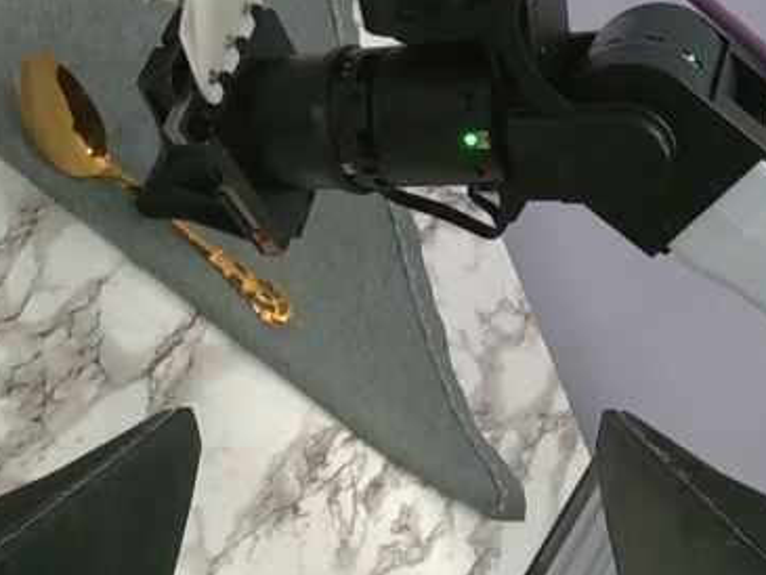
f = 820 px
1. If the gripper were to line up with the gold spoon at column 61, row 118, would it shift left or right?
From what I can see, left.
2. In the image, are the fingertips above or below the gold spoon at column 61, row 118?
The fingertips appear below the gold spoon at column 61, row 118 in the image.
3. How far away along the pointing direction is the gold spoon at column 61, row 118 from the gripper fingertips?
Roughly 0.231 meters ahead of the tips.
